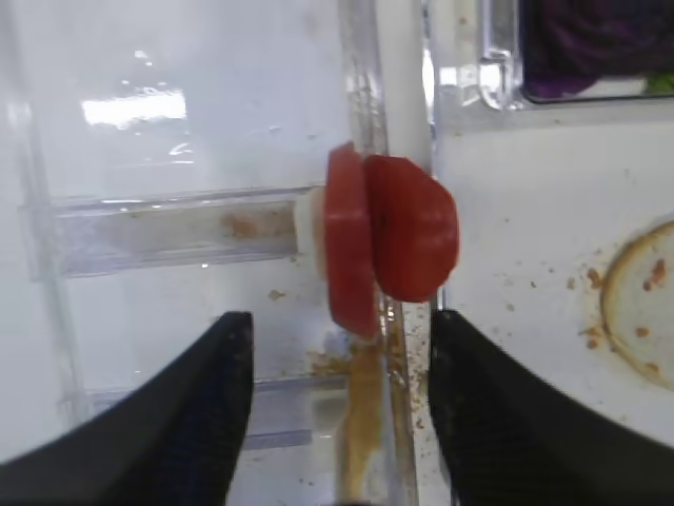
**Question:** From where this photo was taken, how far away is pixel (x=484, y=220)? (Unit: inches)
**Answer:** ~10.4 inches

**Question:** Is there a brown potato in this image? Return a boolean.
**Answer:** False

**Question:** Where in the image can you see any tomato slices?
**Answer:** (x=390, y=237)

